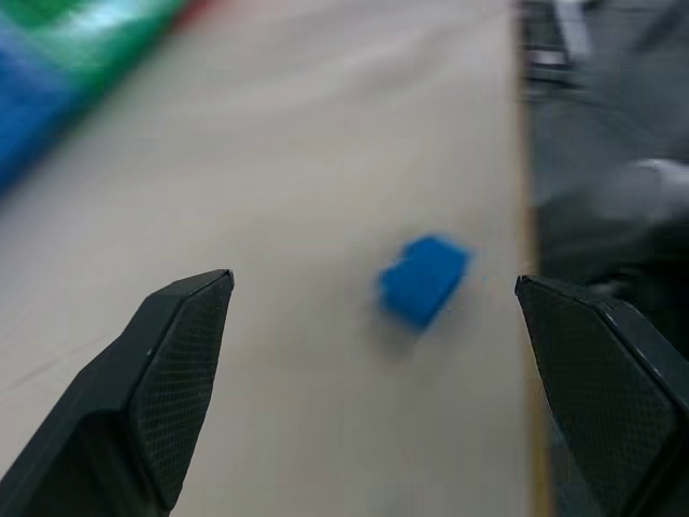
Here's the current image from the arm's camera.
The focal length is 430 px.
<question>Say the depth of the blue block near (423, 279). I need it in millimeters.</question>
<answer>154 mm</answer>
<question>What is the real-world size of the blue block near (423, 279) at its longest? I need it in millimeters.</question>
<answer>35 mm</answer>
